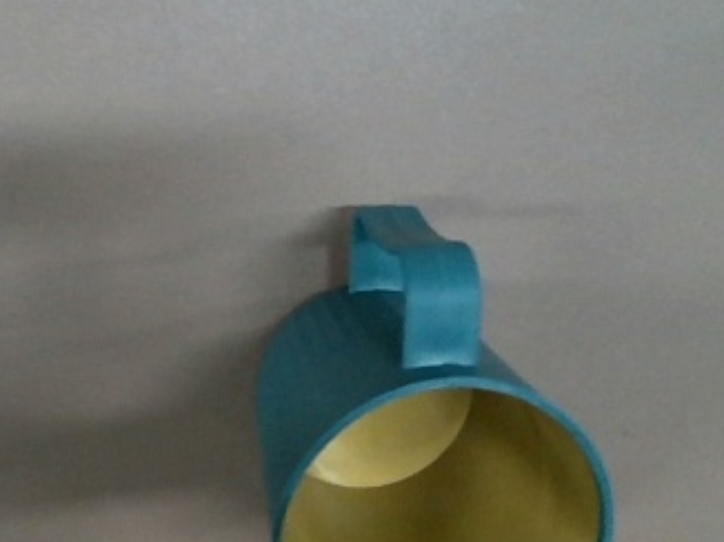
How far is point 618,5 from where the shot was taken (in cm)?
27.3

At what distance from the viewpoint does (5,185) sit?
253 mm

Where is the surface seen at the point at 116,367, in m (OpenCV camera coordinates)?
(-0.081, 0.032, 0.274)

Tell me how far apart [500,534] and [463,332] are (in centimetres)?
7.9

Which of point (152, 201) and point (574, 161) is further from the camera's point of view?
point (574, 161)

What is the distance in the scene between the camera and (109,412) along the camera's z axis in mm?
278

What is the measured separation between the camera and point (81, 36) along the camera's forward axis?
0.246 metres

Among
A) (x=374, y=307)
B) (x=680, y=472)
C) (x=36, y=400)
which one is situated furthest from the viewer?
(x=680, y=472)

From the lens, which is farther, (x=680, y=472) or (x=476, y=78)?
(x=680, y=472)

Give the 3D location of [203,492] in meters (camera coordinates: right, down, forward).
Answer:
(-0.055, 0.077, 0.291)

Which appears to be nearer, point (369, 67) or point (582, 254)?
point (369, 67)

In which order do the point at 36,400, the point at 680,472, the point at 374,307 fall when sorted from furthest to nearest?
the point at 680,472 → the point at 36,400 → the point at 374,307

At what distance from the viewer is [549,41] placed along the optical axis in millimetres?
272

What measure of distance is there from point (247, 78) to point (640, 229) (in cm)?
13.6

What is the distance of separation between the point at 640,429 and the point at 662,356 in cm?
2.7

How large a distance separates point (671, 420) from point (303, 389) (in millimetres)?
151

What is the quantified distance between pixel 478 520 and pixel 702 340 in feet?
0.350

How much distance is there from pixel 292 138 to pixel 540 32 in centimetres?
8.1

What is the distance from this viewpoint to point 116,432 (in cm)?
28.0

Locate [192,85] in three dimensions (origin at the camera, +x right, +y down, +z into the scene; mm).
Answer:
(-51, -56, 256)

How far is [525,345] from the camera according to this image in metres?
0.297

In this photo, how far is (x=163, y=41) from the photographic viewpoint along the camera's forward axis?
251 mm

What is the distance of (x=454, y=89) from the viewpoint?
27.1 centimetres
